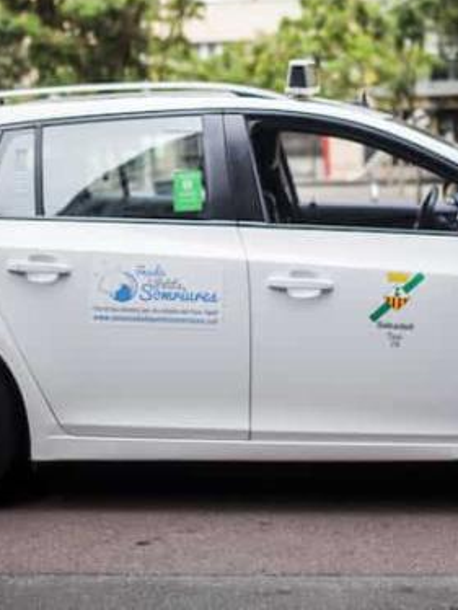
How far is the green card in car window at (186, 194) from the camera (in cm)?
626.2
